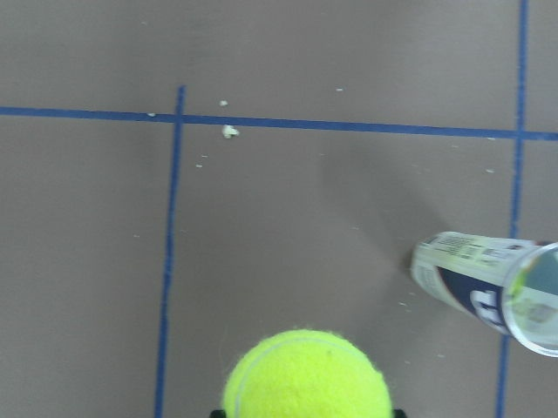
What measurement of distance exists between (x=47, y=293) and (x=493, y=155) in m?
0.550

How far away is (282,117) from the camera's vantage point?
476 millimetres

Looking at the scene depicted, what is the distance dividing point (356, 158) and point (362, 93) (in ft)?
0.250

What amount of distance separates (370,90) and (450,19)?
0.413 feet

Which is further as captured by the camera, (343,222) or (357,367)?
(343,222)

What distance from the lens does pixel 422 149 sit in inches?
18.69

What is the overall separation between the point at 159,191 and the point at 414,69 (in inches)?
13.10

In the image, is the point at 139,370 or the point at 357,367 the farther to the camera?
the point at 139,370

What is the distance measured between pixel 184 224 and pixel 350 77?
0.261 m

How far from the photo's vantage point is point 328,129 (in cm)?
47.6

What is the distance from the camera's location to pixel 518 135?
1.555ft

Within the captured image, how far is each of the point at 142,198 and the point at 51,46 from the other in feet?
0.697

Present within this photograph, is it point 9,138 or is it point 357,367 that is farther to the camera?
point 9,138

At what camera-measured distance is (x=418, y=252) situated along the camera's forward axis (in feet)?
1.480

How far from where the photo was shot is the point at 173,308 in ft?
1.564

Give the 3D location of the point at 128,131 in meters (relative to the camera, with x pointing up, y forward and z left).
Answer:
(0.094, 0.478, 0.177)

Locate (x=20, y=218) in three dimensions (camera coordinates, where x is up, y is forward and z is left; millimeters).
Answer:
(-9, 480, 307)

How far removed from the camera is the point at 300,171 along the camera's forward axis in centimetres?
47.6

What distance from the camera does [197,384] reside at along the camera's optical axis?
476 millimetres

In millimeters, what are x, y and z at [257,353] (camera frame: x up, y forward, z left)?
(-64, 180, 9)

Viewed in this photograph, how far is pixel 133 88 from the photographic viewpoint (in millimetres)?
478
